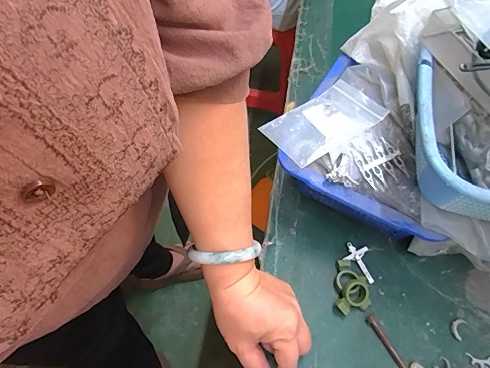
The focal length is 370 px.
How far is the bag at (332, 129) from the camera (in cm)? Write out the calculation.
Endpoints: (259, 129), (389, 111)
True size ≈ 14.7 cm
Size in the image = √((389 − 259)² + (129 − 111)²) = 131 px
Distance = focal length × true size ÷ size in the image = 370 × 14.7 ÷ 131 = 41.5 cm
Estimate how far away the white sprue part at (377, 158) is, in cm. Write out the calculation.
Endpoints: (365, 133), (386, 186)
True size ≈ 5.9 cm
Size in the image = √((386 − 365)² + (186 − 133)²) = 57 px
Distance = focal length × true size ÷ size in the image = 370 × 5.9 ÷ 57 = 38.3 cm
